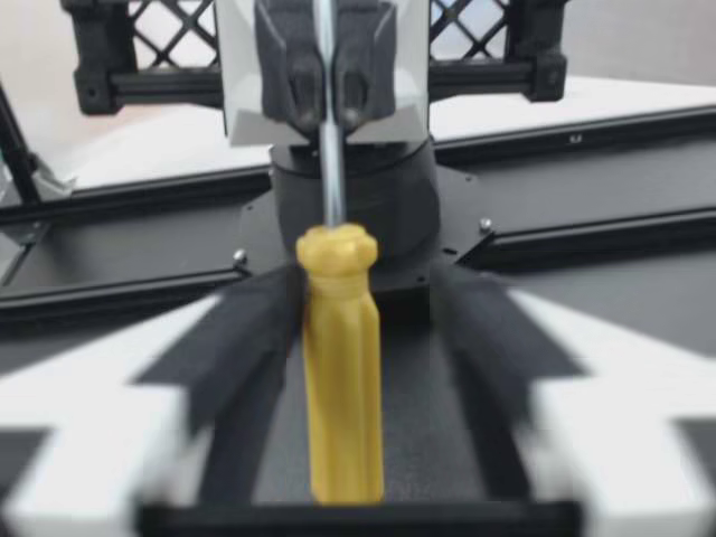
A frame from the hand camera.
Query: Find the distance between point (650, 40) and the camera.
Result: About 0.750 m
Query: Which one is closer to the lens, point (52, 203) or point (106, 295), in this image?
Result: Point (106, 295)
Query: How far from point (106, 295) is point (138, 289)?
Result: About 0.026 m
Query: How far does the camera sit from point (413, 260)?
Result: About 0.534 m
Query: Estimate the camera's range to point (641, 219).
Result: About 0.559 m
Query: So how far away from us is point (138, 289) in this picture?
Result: About 0.562 m
